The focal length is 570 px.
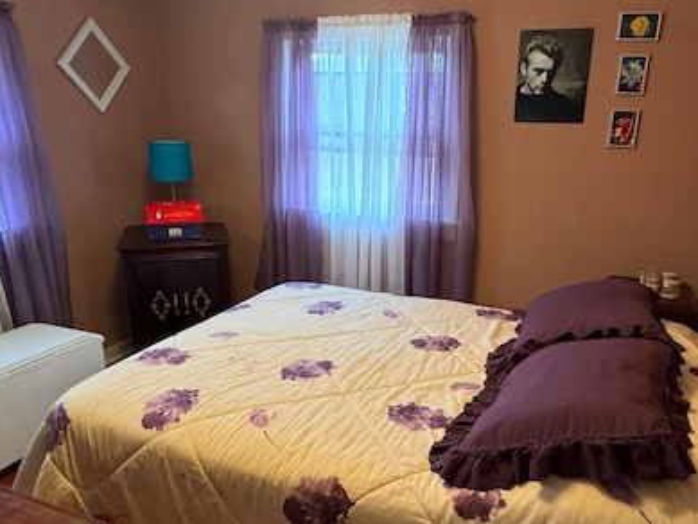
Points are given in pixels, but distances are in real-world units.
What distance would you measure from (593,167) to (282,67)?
1784 millimetres

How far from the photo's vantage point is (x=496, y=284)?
3.16 metres

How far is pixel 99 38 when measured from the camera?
3.33 m

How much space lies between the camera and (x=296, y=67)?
3273mm

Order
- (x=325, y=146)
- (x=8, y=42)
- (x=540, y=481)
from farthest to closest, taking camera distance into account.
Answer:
(x=325, y=146)
(x=8, y=42)
(x=540, y=481)

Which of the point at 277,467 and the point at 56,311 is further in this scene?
the point at 56,311

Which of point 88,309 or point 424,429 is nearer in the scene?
point 424,429

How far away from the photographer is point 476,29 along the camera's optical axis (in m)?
2.90

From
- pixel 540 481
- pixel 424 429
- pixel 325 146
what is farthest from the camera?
pixel 325 146

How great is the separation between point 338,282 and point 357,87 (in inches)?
44.5

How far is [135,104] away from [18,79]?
31.6 inches

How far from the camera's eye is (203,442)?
1.57m

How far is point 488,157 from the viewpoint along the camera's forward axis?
3.01 metres

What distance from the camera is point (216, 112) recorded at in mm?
3649

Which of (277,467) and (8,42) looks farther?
(8,42)

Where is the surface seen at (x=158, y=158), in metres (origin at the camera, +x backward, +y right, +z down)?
(-3.45, -1.10, -0.60)

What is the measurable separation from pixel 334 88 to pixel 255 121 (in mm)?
590

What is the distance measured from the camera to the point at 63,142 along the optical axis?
3.20 meters

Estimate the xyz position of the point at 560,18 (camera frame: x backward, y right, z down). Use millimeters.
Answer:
(-2731, 1023, -1166)

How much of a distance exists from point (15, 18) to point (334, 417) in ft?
8.36

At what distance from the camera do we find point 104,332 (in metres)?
3.57

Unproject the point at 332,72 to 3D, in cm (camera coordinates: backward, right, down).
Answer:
(-320, -8, -104)

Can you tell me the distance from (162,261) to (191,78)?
1200 mm
